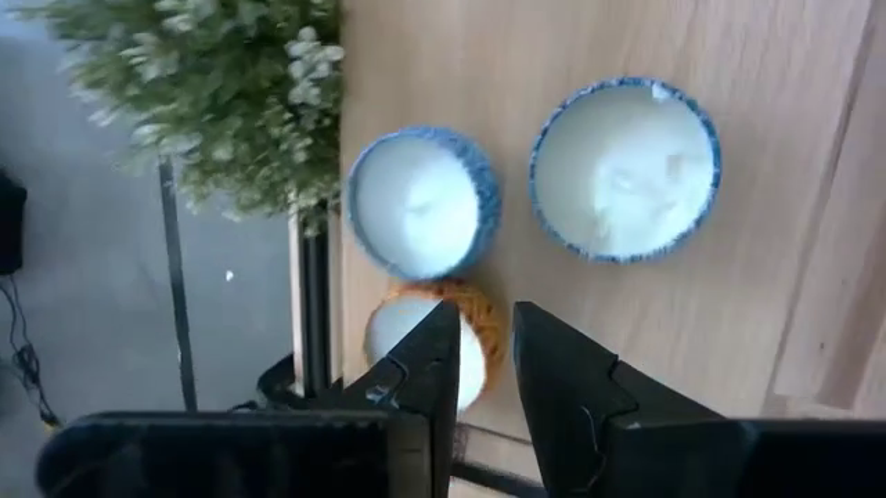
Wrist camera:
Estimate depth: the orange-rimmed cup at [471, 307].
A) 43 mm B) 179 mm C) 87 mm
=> B
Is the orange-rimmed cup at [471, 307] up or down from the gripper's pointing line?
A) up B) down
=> B
